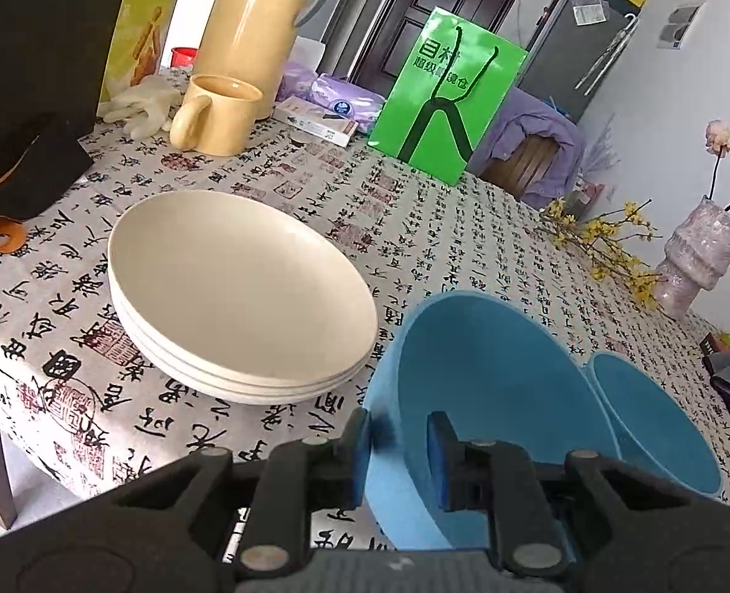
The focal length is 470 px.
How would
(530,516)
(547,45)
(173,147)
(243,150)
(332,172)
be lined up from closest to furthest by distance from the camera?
(530,516)
(173,147)
(243,150)
(332,172)
(547,45)

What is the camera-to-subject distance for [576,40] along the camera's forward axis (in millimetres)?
2632

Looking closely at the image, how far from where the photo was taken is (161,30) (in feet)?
1.808

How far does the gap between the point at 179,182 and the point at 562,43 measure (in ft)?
10.418

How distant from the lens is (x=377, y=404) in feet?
0.498

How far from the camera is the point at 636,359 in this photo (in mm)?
557

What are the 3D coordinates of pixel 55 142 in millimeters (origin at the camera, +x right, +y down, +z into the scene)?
(-304, -150, 362)

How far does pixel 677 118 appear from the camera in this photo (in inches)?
63.26

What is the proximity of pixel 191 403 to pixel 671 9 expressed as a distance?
3.136 m

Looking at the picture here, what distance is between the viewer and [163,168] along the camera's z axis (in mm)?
454

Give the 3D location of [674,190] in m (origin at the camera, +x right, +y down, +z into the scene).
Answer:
(1.185, -0.420, 1.474)

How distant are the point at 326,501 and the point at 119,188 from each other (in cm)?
40.5

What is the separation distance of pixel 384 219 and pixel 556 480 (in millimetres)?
496

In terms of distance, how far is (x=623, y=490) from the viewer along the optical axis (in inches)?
3.07

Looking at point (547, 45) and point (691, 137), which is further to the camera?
point (547, 45)

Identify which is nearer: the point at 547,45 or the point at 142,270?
the point at 142,270

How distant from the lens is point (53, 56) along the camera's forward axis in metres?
0.319
